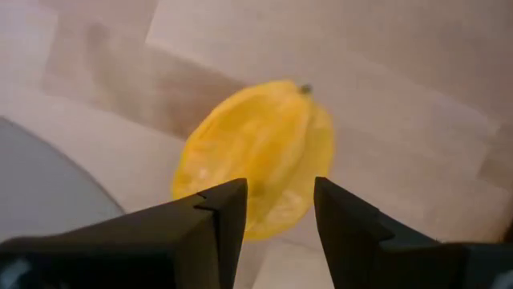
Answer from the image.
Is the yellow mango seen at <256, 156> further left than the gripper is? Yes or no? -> yes
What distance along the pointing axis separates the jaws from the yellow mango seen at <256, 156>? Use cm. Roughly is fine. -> Still 2cm.
